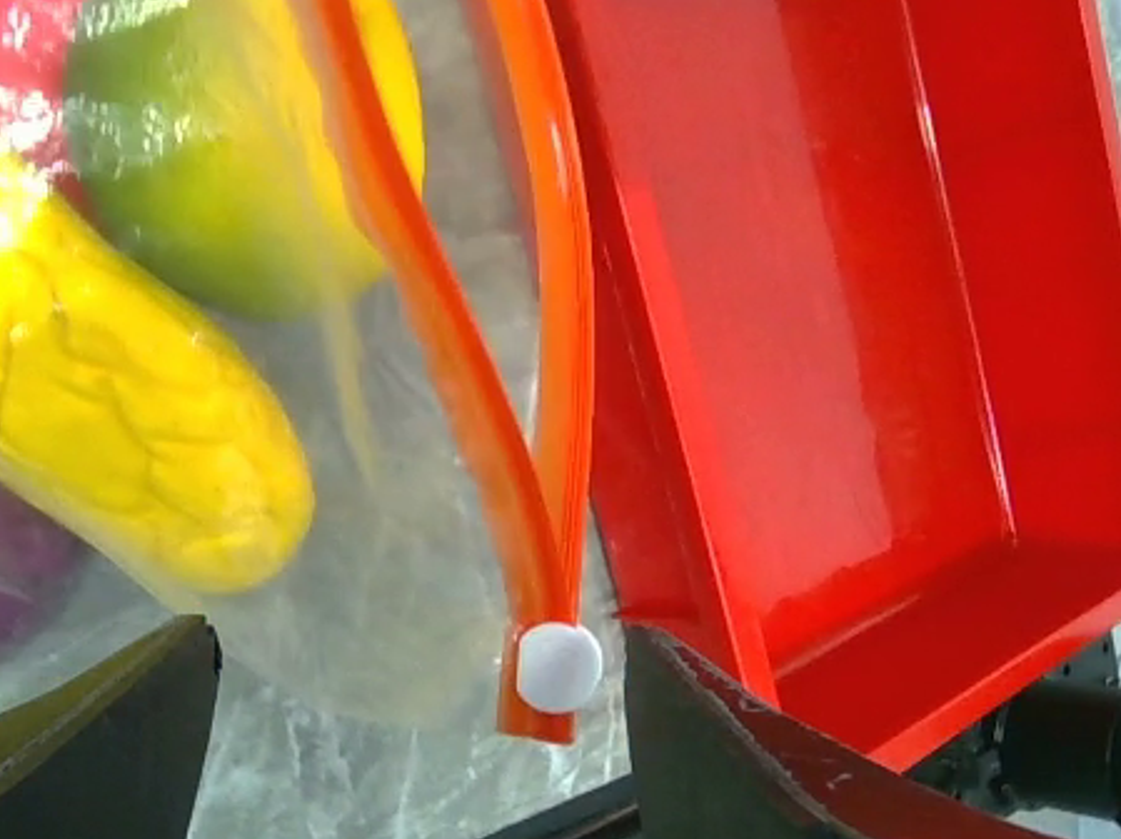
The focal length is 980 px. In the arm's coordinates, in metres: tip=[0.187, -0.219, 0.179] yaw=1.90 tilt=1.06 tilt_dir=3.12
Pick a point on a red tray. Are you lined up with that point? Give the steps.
Red tray: at (887, 460)
Where the gripper would land if it went straight down: (146, 621)
Error right in the picture ≈ 0.330 m
Error up in the picture ≈ 0.075 m
Picture right, in the arm's axes = (cos(yaw), sin(yaw)) = (cos(1.90), sin(1.90)) = (-0.323, 0.946)
Picture up, in the arm's axes = (-sin(yaw), cos(yaw)) = (-0.946, -0.323)
Move = error right × picture right + error up × picture up = 0.330 × (-0.323, 0.946) + 0.075 × (-0.946, -0.323) = (-0.178, 0.288) m
New position = tip + move = (0.187, -0.219) + (-0.178, 0.288) = (0.009, 0.069) m
Length of the move = √((-0.178)² + 0.288²) = 0.339 m
Lined up (within 0.02 m)? 0.339 ≥ 0.02, so no
